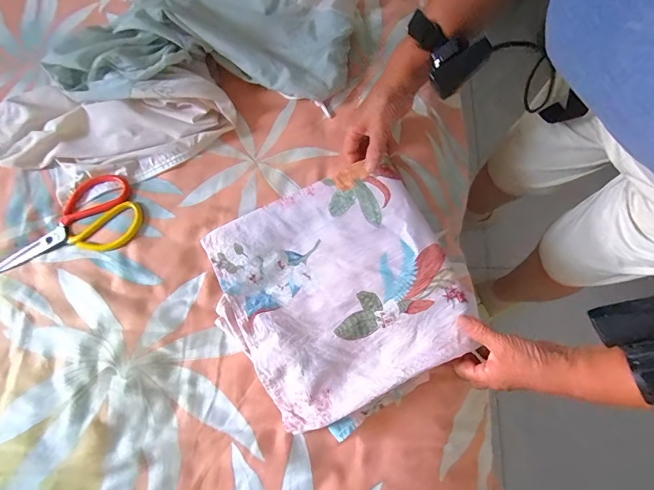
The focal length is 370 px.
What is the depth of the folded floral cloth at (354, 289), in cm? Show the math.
Edge pixels: (256, 373), (462, 264)
Real size ≈ 30.1 cm
Size in pixels = √((462 - 256)² + (373 - 264)²) = 233 px
Distance = focal length · real size / size in pixels = 370 · 30.1 / 233 = 47.8 cm
